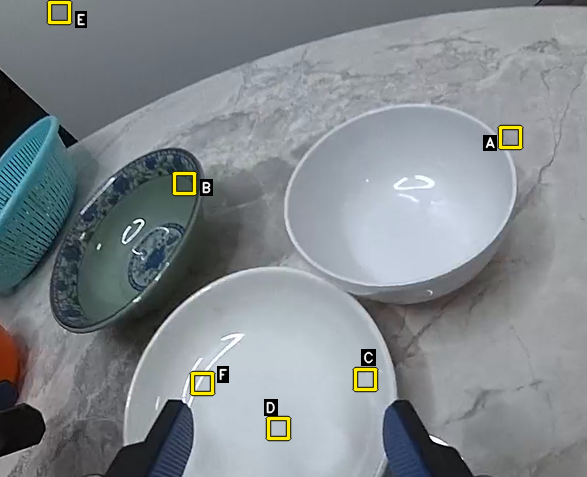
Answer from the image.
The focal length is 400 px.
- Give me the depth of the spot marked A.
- 9.0 inches
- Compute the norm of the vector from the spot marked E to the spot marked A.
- 39.9 inches
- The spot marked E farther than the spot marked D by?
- 22.2 inches
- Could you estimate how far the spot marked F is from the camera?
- 8.8 inches
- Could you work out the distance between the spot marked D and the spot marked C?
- 2.1 inches
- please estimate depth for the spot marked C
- 7.2 inches
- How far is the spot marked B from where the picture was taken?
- 11.3 inches
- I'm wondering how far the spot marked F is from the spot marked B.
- 5.7 inches
